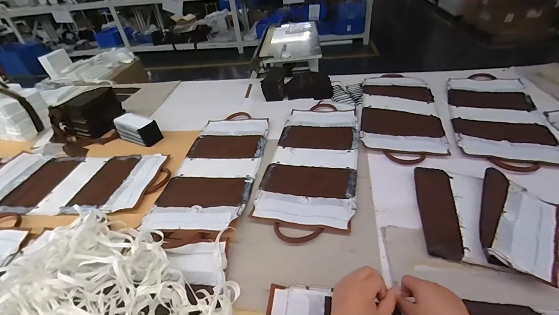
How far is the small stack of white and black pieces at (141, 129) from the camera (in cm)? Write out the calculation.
Edges: (113, 122), (163, 136)
Real size ≈ 18.7 cm
Apparent size = √((163 − 113)² + (136 − 122)²) = 52 px
Focal length ≈ 270 px
Distance from the camera = focal length × real size / apparent size = 270 × 18.7 / 52 = 97.1 cm
